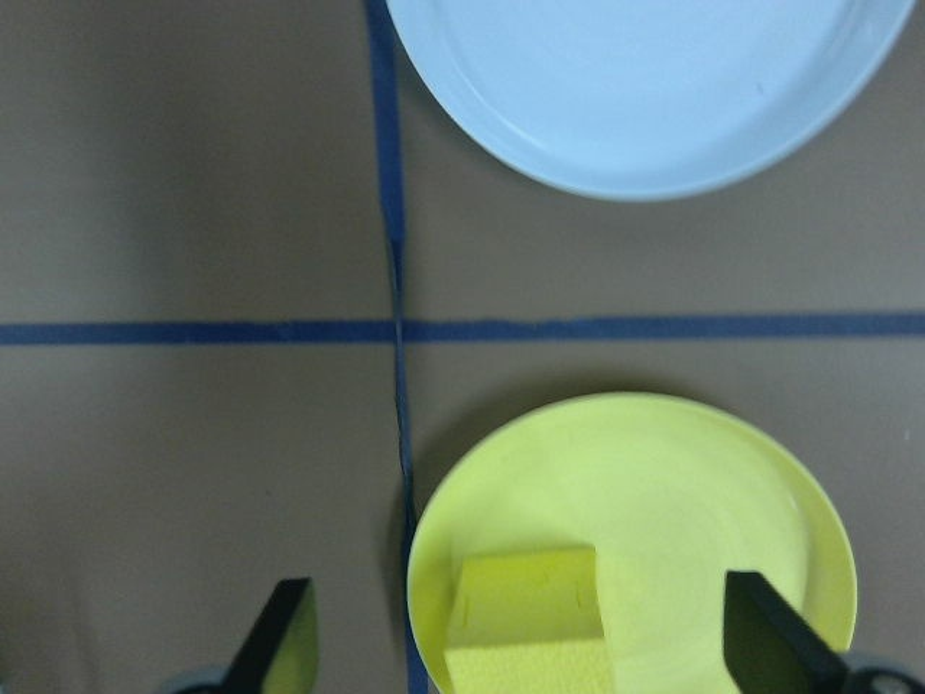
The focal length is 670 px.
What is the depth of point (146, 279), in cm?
30.3
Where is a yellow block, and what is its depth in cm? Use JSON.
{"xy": [529, 613], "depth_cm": 27.7}
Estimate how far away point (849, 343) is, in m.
0.278
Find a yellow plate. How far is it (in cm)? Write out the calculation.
Position in the image: (693, 477)
Endpoints: (414, 543), (849, 543)
Apparent size = 849 - 414 = 435 px
Actual size ≈ 18.8 cm
Depth = focal length × actual size / apparent size = 670 × 18.8 / 435 = 29.0 cm
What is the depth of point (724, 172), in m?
0.255
